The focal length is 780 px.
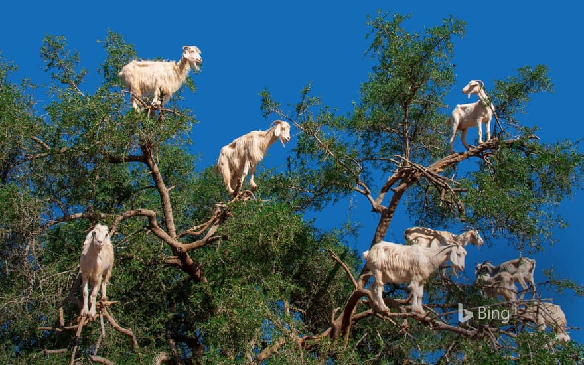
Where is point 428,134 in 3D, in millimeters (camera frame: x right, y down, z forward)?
(2859, -1009, 16391)

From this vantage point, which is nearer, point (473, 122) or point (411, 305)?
point (411, 305)

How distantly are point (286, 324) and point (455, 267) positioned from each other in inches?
111

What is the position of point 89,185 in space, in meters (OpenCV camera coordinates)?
(-3.52, 0.05, 13.59)

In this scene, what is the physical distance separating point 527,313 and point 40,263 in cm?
835

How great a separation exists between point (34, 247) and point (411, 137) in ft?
24.9

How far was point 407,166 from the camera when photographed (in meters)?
13.1

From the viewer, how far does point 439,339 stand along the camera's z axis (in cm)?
1303

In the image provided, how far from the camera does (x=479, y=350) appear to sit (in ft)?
34.5

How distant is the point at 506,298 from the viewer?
12672mm

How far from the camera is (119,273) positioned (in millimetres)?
14383

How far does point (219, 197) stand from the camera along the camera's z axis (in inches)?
688

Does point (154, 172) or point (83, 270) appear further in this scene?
point (154, 172)

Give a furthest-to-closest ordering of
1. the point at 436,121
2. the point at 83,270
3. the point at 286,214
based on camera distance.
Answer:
the point at 436,121, the point at 286,214, the point at 83,270

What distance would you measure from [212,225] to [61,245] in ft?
11.5

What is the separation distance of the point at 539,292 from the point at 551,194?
3.20 meters

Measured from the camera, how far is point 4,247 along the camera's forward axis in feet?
43.2

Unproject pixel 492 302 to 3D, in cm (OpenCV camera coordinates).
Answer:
(312, 186, 1216)

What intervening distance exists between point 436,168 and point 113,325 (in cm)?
603

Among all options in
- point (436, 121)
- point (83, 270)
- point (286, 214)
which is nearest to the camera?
point (83, 270)

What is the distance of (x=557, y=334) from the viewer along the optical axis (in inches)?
448

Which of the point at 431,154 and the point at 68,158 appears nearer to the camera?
the point at 68,158

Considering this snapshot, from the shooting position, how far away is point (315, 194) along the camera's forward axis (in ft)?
50.0
